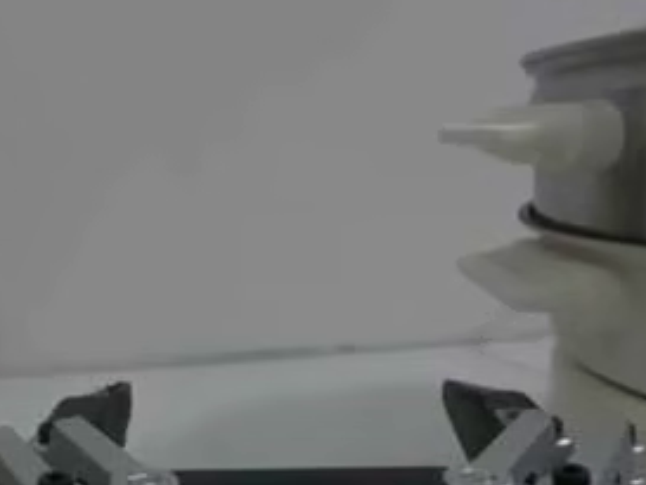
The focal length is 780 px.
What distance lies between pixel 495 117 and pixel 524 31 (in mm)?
381

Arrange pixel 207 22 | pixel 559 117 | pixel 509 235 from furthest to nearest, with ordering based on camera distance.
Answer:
pixel 509 235, pixel 207 22, pixel 559 117

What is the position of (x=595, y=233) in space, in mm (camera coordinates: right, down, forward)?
(99, -4, 300)

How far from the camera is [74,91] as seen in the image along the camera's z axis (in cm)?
62.6

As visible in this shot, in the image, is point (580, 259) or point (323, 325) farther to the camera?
point (323, 325)

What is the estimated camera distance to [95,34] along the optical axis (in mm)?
622

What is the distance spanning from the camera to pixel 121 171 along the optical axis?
0.640 m

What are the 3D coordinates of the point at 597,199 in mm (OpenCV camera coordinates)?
(100, -16, 298)

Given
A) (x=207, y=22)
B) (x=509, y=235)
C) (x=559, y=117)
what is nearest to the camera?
(x=559, y=117)

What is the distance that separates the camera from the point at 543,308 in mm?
299

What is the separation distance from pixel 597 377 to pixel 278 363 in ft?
1.250

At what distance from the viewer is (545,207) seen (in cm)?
33.9

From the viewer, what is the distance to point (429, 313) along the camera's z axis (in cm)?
68.5

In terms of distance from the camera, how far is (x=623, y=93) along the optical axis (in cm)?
27.9

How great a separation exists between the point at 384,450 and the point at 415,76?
317mm

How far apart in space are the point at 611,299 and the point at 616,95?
0.071m

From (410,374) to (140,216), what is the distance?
254 millimetres

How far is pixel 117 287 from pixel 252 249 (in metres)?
0.119

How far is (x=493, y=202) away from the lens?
2.224 feet

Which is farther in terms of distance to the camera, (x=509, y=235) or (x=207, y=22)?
(x=509, y=235)

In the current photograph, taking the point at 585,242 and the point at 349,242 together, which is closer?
the point at 585,242

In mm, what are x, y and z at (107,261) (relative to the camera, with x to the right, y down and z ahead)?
(-183, 16, 649)

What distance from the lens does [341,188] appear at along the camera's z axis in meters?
0.662
